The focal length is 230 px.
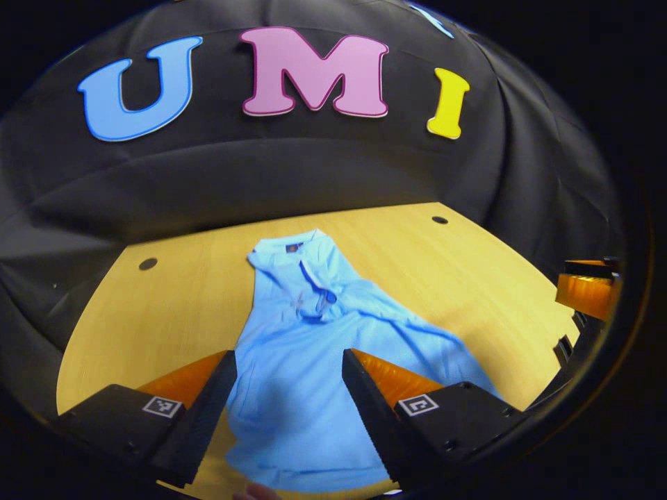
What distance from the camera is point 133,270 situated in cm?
37.2

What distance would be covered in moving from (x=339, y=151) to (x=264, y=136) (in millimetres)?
188

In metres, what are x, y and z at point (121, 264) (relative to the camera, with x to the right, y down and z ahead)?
(-0.541, 0.042, 0.381)

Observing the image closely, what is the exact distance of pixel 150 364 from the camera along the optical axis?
0.192 m

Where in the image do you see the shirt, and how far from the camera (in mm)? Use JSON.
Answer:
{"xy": [306, 374], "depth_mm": 227}

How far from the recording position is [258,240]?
0.523 meters

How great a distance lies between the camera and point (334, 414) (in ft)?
0.596

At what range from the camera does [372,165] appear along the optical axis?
1.885 ft

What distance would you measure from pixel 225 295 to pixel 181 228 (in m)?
0.312

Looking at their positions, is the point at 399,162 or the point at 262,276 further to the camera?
the point at 399,162

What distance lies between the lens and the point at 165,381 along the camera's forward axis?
0.068 meters

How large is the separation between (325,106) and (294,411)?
61.3 centimetres

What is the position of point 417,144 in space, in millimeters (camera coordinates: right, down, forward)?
(274, -357, 574)

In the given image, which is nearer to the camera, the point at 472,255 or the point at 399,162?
the point at 472,255

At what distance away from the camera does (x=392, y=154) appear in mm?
569

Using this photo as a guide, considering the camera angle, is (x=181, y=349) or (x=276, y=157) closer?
(x=181, y=349)

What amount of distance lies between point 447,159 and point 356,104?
1.413 ft

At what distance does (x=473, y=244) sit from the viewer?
1.784 ft
